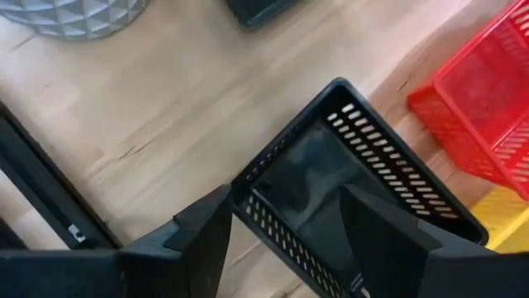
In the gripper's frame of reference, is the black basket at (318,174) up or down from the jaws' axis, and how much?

It's 46 millimetres down.

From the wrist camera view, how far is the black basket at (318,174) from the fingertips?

I estimate 137 millimetres.

